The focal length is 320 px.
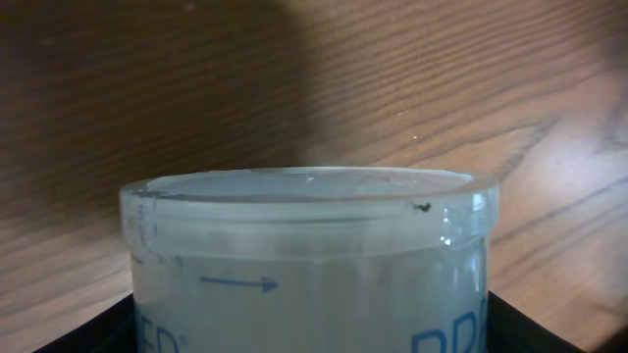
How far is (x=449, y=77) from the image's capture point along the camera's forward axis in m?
0.16

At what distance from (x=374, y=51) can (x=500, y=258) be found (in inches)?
5.87

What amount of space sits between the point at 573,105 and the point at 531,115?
0.04m

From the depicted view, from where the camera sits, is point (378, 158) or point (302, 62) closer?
point (302, 62)

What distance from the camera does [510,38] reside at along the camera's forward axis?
6.80 inches

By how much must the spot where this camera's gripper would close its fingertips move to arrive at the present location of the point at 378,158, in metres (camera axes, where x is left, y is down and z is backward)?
(-0.032, -0.043, -0.065)

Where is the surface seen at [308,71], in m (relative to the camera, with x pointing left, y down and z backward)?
(0.004, -0.047, -0.141)

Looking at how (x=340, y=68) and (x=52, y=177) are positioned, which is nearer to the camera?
(x=52, y=177)

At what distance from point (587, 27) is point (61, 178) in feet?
0.93

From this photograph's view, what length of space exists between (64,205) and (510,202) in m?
0.23

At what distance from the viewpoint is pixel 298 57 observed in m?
0.14

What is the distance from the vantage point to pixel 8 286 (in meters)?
0.12

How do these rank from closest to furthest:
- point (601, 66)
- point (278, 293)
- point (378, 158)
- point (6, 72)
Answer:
point (278, 293) → point (6, 72) → point (378, 158) → point (601, 66)

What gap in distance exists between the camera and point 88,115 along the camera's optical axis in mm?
118

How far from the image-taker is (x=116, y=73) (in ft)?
0.39

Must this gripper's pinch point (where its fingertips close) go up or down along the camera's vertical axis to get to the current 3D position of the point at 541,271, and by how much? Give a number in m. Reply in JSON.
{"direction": "down", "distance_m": 0.030}

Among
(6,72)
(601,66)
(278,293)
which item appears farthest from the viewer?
(601,66)

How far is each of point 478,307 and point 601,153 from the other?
0.21 m

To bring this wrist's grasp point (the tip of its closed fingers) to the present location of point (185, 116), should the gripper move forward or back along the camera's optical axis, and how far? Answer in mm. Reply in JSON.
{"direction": "forward", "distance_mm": 33}

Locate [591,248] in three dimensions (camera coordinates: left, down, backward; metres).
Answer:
(-0.197, 0.051, -0.226)

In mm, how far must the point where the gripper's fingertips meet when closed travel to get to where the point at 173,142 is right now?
81

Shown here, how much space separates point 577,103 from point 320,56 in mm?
171

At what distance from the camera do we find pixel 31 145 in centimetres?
11.4

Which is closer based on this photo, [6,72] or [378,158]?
[6,72]

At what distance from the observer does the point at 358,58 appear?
0.483ft

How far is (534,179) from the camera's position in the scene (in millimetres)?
196

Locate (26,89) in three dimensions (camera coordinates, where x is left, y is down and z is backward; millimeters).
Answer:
(102, -31, -111)
